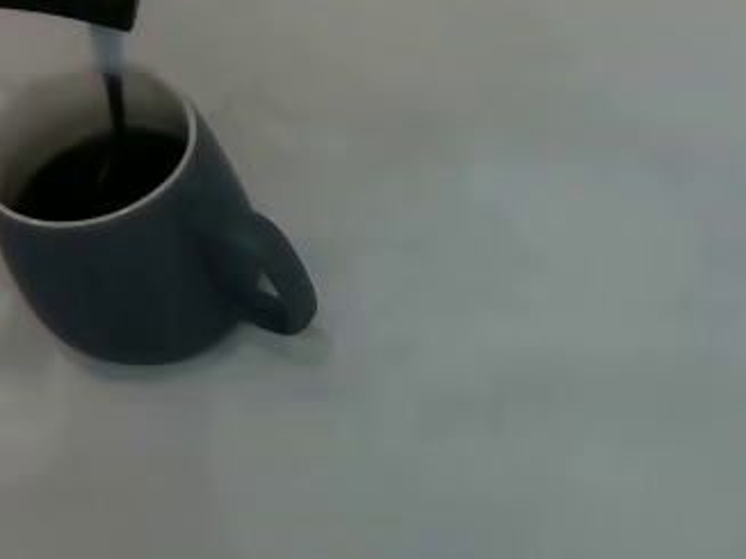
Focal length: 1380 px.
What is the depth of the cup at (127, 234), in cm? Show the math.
Real size ≈ 9.1 cm
Opposite edges: (30, 303), (228, 164)
Size in pixels = √((228 - 30)² + (303 - 164)²) = 242 px
Depth = focal length · real size / size in pixels = 1380 · 9.1 / 242 = 51.9 cm
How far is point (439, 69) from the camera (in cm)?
64.1
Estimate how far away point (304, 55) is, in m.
0.645
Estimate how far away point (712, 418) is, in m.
0.549
